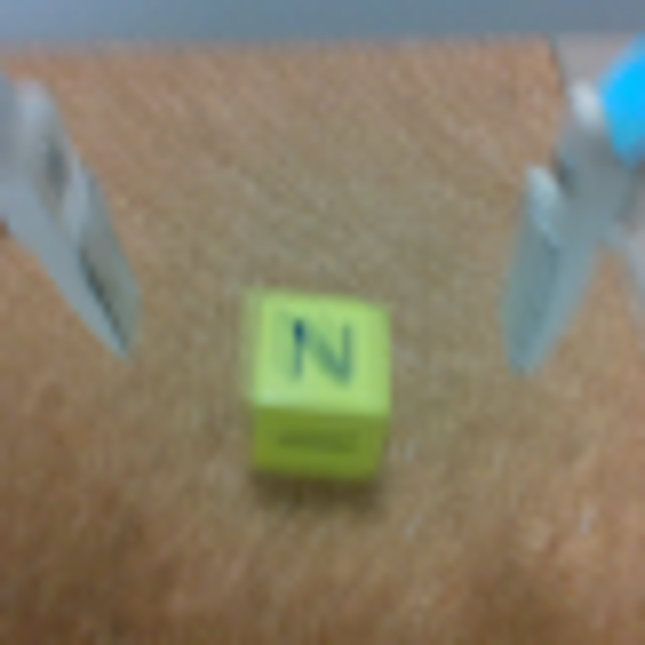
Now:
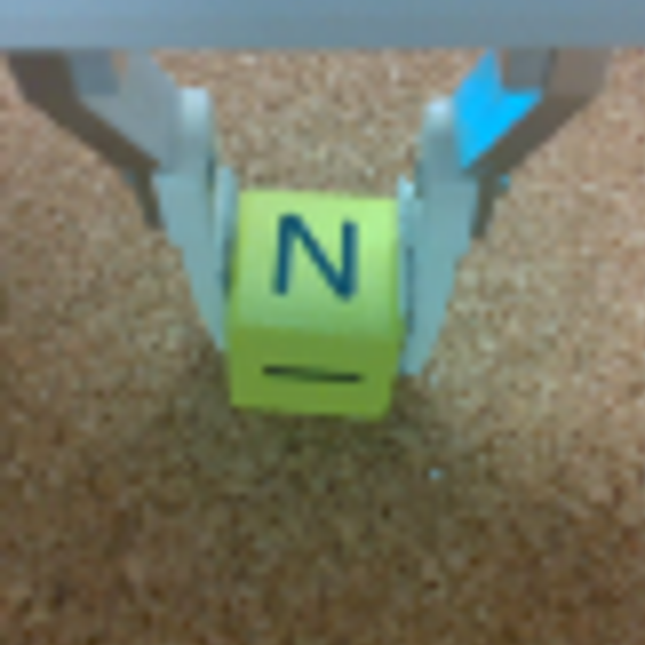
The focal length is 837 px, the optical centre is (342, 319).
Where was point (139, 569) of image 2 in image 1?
[179, 601]
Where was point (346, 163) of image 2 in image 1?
[339, 271]
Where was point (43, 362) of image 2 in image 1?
[99, 435]
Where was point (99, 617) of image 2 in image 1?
[149, 639]
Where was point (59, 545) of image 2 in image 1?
[116, 582]
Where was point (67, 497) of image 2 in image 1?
[121, 544]
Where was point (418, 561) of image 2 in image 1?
[397, 596]
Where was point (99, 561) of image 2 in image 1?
[148, 595]
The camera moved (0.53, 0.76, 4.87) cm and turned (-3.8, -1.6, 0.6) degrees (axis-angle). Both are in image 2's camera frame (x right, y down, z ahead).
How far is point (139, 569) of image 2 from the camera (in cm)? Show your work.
In image 1: (179, 601)
Lens distortion: small
Without the rotation = (179, 601) rotated by (3.8, 1.6, -0.6) degrees = (209, 541)
Parallax in x = 209 − 139 = 70 px
Pixels from centre = 209 − 342 = -133 px
Depth = (focal length × move right − pixels from centre × move ahead) / parallax = (837 × 0.53 − (-133) × 4.87) / 70 = (443.61 − (-647.71)) / 70 = 1091.32 / 70 = 15.6 cm
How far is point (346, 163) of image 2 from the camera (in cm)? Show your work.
In image 1: (339, 271)
Lens distortion: small
Without the rotation = (339, 271) rotated by (3.8, 1.6, -0.6) degrees = (362, 215)
Parallax in y = 215 − 163 = 52 px
Pixels from centre = 215 − 319 = -104 px
Depth = (focal length × move down − pixels from centre × move ahead) / parallax = (837 × 0.76 − (-104) × 4.87) / 52 = (636.12 − (-506.48)) / 52 = 1142.6 / 52 = 22.0 cm
